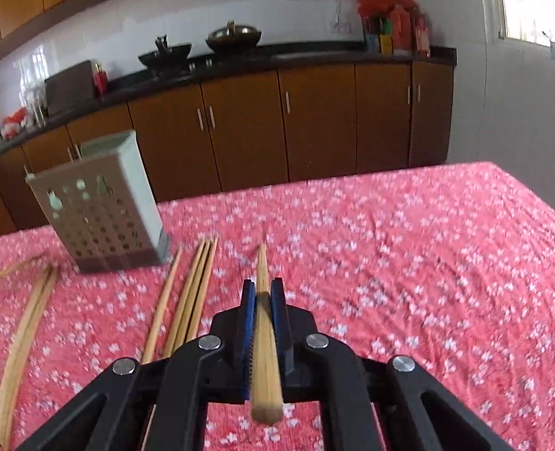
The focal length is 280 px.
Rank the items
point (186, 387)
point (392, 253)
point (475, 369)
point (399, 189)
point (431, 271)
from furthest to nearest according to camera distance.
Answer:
point (399, 189)
point (392, 253)
point (431, 271)
point (475, 369)
point (186, 387)

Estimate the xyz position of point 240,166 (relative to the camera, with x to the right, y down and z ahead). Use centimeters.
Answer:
(-19.7, -31.7, 145.9)

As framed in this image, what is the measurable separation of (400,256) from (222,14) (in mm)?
1859

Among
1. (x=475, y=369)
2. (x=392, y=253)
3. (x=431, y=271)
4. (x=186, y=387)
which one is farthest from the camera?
(x=392, y=253)

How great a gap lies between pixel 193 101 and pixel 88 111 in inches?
22.39

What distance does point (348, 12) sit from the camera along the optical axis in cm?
151.2

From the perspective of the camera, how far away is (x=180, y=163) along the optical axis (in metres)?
1.376

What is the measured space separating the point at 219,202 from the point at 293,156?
1155mm

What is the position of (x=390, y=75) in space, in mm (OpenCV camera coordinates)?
(643, -829, 1297)

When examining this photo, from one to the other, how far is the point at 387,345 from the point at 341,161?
147.8cm

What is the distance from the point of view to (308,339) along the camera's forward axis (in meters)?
0.075

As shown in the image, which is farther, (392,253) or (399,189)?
(399,189)

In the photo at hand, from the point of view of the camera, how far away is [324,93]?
1311 mm

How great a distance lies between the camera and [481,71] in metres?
1.111

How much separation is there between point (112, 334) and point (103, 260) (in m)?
0.103

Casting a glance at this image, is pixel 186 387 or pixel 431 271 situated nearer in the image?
pixel 186 387

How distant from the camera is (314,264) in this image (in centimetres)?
28.3

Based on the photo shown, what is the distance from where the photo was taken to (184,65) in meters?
1.310

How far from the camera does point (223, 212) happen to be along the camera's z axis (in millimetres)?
378

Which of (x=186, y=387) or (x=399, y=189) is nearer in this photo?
(x=186, y=387)

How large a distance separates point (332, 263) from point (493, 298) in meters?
0.179

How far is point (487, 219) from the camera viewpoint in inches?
12.26

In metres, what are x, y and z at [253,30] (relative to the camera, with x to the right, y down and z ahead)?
(-0.117, -1.056, 1.238)
